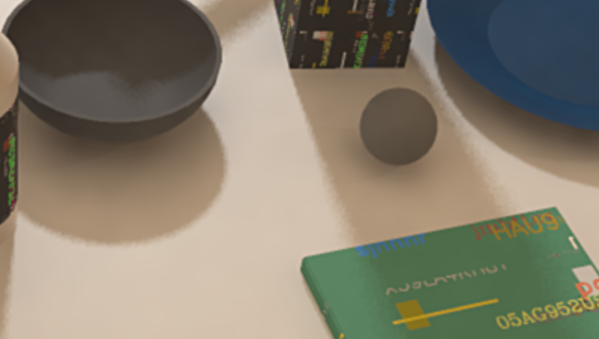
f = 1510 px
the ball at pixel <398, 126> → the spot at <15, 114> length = 21.2 centimetres
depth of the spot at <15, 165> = 74.2 centimetres
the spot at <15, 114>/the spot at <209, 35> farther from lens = the spot at <209, 35>
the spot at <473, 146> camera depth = 86.4 centimetres
